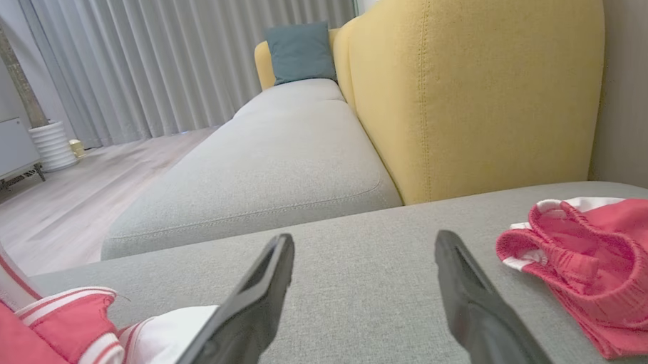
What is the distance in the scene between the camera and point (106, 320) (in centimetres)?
22.4

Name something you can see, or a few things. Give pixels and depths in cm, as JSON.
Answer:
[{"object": "grey fabric sofa", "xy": [302, 145], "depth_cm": 84.5}, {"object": "white ribbed pot", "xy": [53, 145], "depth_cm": 306.4}, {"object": "yellow upholstered backrest", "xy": [481, 65], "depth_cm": 48.5}]

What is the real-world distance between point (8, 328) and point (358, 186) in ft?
1.642

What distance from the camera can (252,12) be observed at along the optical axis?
3.500 metres

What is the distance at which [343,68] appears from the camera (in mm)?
1845

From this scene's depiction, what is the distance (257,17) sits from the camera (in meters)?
3.512

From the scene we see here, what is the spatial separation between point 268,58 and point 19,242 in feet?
6.287

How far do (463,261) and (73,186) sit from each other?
9.780 ft

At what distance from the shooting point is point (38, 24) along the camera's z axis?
3517 millimetres

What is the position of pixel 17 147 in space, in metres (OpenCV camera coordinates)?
(-2.165, -0.237, 2.666)

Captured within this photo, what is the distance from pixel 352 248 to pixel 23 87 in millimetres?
3705

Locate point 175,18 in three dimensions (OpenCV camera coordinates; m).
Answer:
(-1.363, -1.497, 3.508)

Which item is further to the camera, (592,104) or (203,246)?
(592,104)

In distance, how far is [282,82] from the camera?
2706 millimetres

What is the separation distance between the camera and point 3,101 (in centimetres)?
301.5

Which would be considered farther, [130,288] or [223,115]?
[223,115]

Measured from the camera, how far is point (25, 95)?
3.052 m
